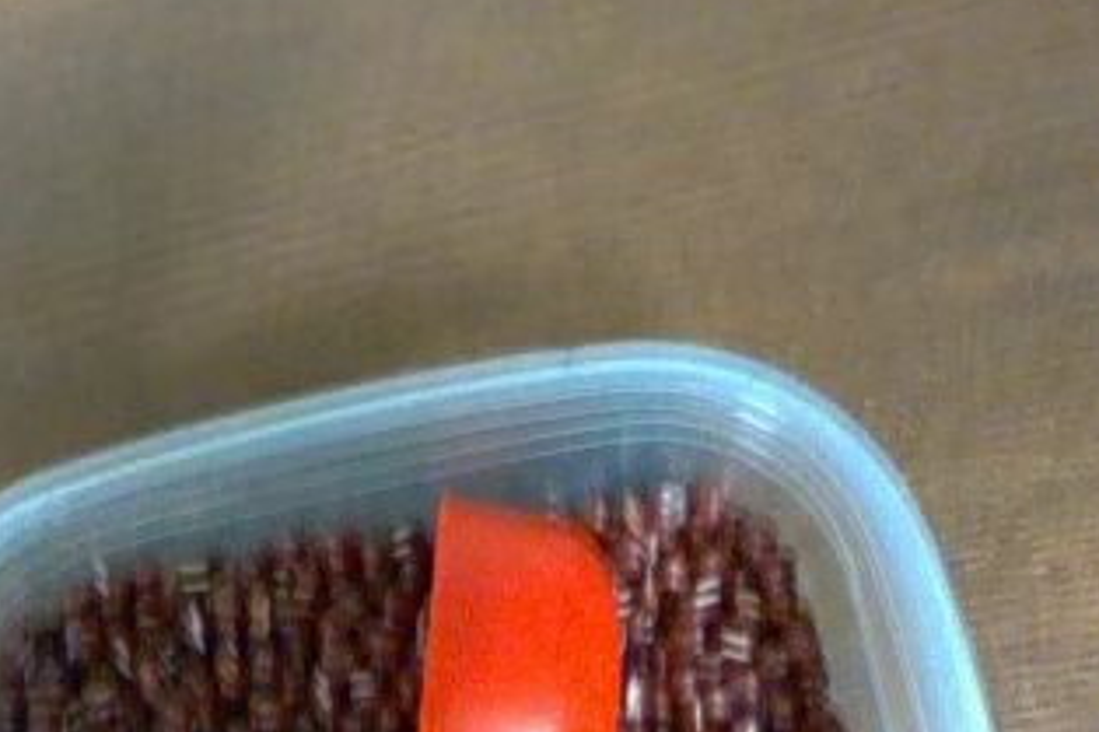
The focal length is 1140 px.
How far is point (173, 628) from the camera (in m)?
0.19
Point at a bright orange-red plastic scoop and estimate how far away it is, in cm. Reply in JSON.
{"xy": [523, 618], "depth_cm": 15.6}
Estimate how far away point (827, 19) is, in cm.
25.6
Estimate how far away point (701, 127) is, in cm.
25.4
